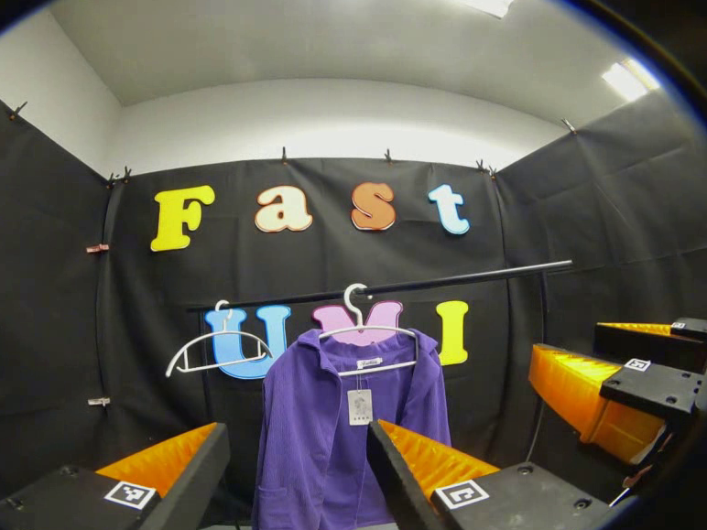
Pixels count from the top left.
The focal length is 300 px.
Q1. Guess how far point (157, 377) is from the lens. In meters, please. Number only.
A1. 0.892

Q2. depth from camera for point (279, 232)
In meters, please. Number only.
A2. 1.149

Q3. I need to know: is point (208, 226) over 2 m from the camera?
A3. no

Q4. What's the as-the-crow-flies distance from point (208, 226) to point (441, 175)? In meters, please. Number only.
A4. 1.143

